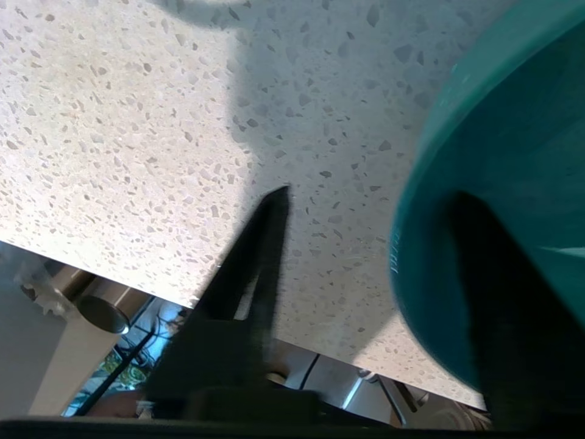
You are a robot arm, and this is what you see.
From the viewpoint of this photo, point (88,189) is 18.7 cm away.
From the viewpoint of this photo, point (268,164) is 15.3 cm away.
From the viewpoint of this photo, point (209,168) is 16.2 cm away.
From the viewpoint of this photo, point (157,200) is 17.9 cm away.
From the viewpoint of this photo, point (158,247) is 19.5 cm away.
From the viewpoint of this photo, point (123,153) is 17.0 cm away.
